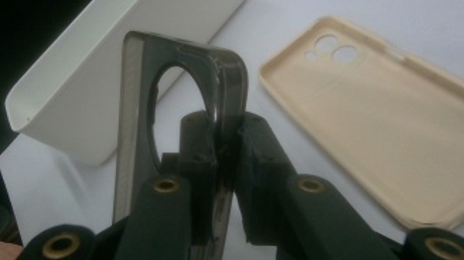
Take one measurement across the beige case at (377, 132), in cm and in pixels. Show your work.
True size ≈ 8.4 cm
Endpoints: (343, 168), (439, 69)
Size in the image = √((439 − 343)² + (168 − 69)²) = 138 px
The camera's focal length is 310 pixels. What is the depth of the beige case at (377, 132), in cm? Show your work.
Distance from the camera = focal length × true size ÷ size in the image = 310 × 8.4 ÷ 138 = 18.9 cm
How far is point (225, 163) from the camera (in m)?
0.092
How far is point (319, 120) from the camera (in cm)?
21.7
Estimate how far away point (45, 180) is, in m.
0.367
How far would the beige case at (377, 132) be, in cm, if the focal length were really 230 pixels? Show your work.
Distance from the camera = focal length × true size ÷ size in the image = 230 × 8.4 ÷ 138 = 14.0 cm
